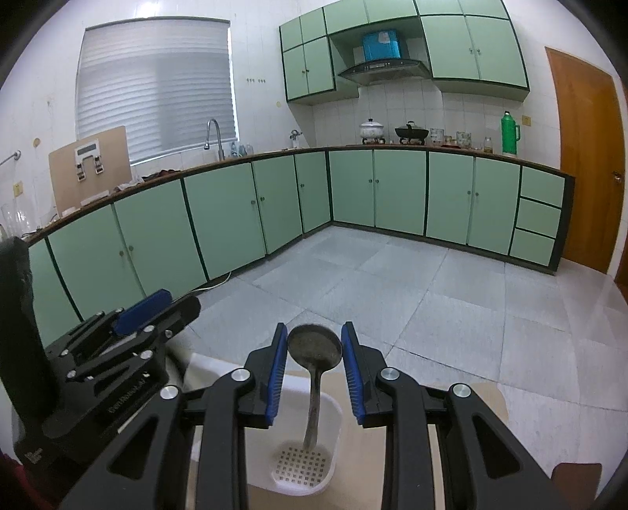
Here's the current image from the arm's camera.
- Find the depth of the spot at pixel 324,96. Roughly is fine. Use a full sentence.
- The distance from the camera to the spot at pixel 324,96 is 203 centimetres.
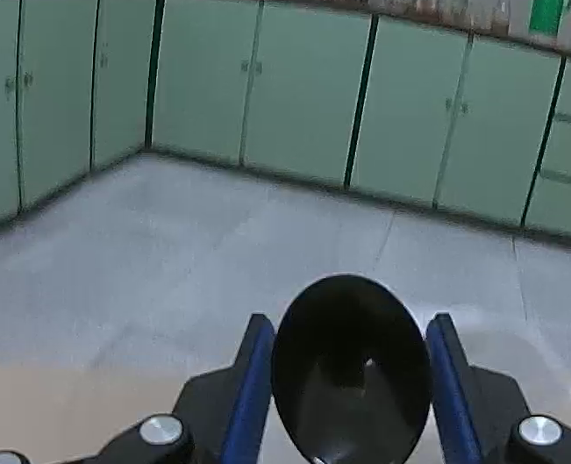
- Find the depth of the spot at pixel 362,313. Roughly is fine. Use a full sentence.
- The distance from the camera to the spot at pixel 362,313 is 11 centimetres.
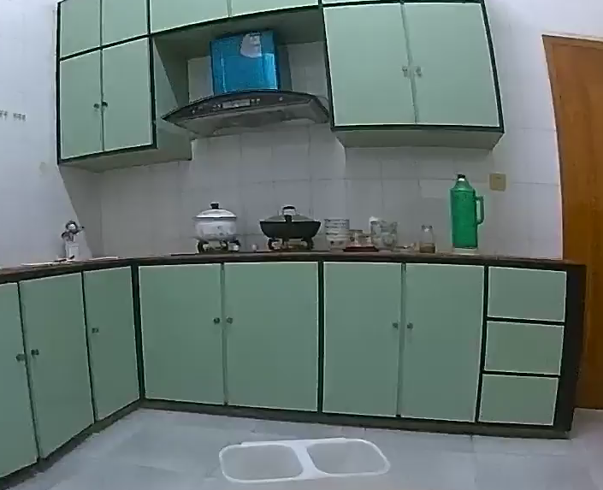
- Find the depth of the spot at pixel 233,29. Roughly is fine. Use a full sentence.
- The distance from the camera to the spot at pixel 233,29 is 265 centimetres.
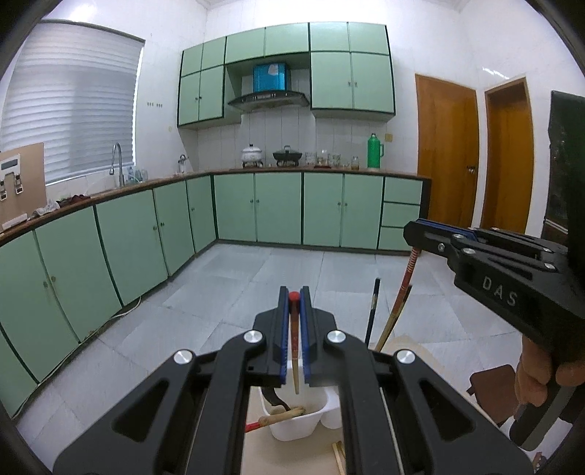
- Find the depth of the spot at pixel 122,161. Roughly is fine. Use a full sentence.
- The distance from the camera to the spot at pixel 122,161 is 148 centimetres.
